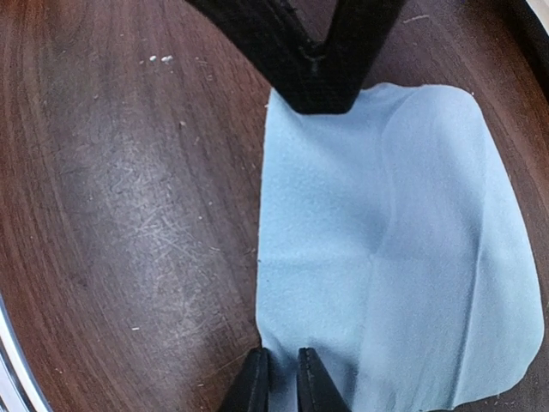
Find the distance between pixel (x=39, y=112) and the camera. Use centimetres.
Maybe 10.1 cm.

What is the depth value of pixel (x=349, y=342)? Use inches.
3.7 in, roughly.

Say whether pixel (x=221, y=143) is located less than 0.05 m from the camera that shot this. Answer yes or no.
No

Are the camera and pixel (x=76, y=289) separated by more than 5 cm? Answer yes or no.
Yes

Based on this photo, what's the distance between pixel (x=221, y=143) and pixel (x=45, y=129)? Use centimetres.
Close to 8.8 cm.

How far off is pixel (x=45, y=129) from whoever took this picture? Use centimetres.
Roughly 10.1 cm from the viewpoint.

